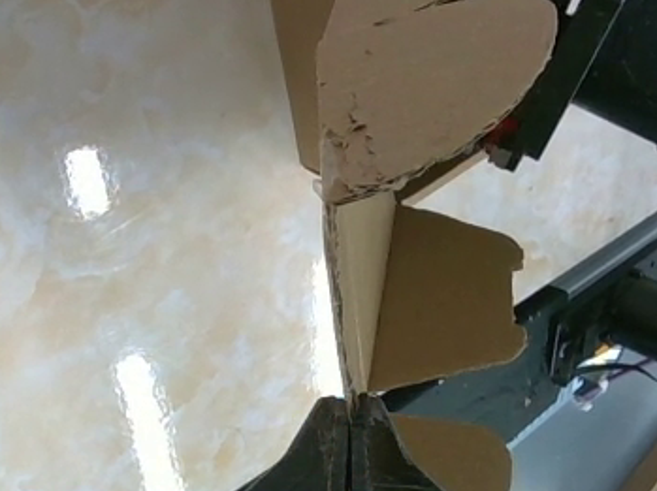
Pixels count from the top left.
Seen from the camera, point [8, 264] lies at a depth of 25.1 cm.
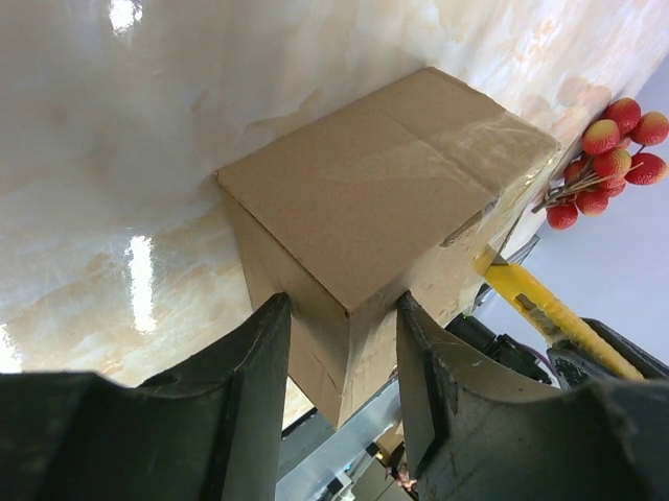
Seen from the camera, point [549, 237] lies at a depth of 78.8 cm.
